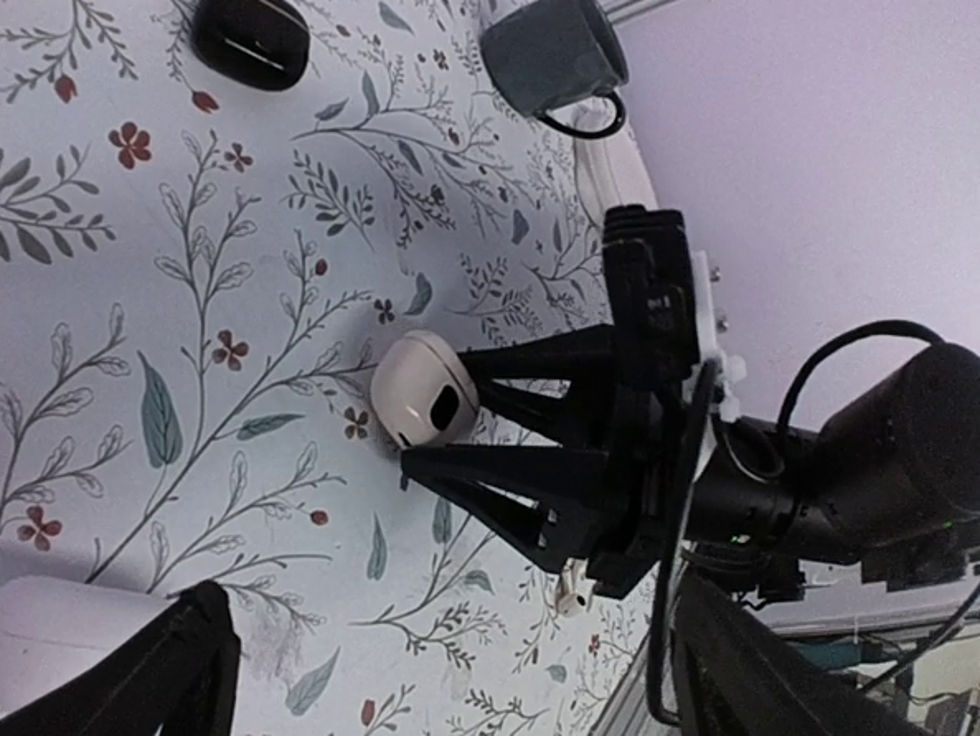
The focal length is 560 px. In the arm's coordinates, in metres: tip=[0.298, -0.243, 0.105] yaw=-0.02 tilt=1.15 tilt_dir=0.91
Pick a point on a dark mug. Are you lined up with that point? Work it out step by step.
Dark mug: pixel (553, 55)
Going straight down, the gripper lands at: (192, 573)
Error right in the picture ≈ 0.169 m
Error up in the picture ≈ 0.331 m
Picture right, in the arm's axes = (cos(yaw), sin(yaw)) = (cos(-0.02), sin(-0.02)) = (1.000, -0.020)
Picture up, in the arm's axes = (-sin(yaw), cos(yaw)) = (0.020, 1.000)
Move = error right × picture right + error up × picture up = 0.169 × (1.000, -0.020) + 0.331 × (0.020, 1.000) = (0.176, 0.328) m
Target = tip + move = (0.298, -0.243) + (0.176, 0.328) = (0.474, 0.085) m
Length of the move = √(0.176² + 0.328²) = 0.372 m
Lined up (within 0.02 m)? 0.372 ≥ 0.02, so no
